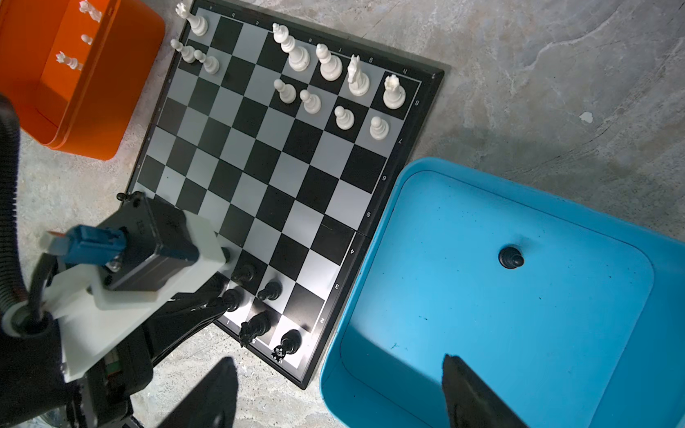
How far does the camera sit from the surface at <401, 122> in centimeters?
Answer:
It's 23.0 centimeters away.
Can you see whether the surface at <655, 281> or the surface at <22, 388> is farther from the camera?
Answer:
The surface at <655, 281>.
How far is the surface at <482, 204> from me, looking through this camera in centimeters?
Answer:
Roughly 22.3 centimeters.
Estimate the distance from the camera to the surface at <126, 184>. [centimeters]
Answer:
Depth: 33.5 centimeters.
Which has the larger depth value, the surface at <297, 153> or the surface at <35, 146>?
Answer:
The surface at <35, 146> is the more distant one.
Q: distance between the surface at <482, 204> and the surface at <655, 281> in centimeters?
Answer:
Best guess: 11.9 centimeters.
